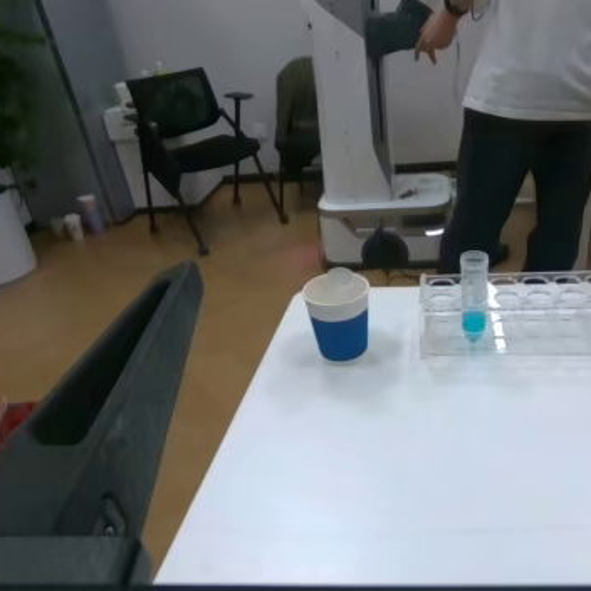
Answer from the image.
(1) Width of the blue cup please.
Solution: 6.5 centimetres
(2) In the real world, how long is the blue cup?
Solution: 11.1 centimetres
